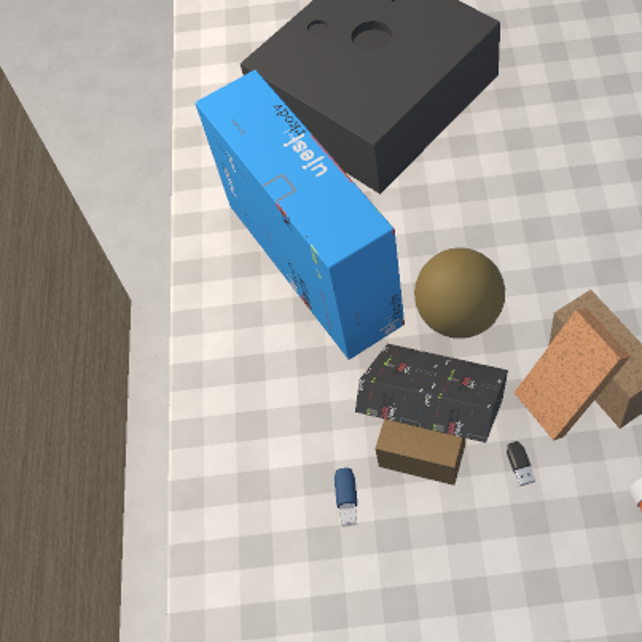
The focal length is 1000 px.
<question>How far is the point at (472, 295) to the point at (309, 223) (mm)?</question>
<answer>roughly 140 mm</answer>
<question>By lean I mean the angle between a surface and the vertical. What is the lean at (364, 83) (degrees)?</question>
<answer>roughly 90°</answer>
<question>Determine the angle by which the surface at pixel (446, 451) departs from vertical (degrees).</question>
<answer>roughly 90°</answer>
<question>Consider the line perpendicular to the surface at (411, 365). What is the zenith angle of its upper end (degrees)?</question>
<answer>roughly 42°</answer>
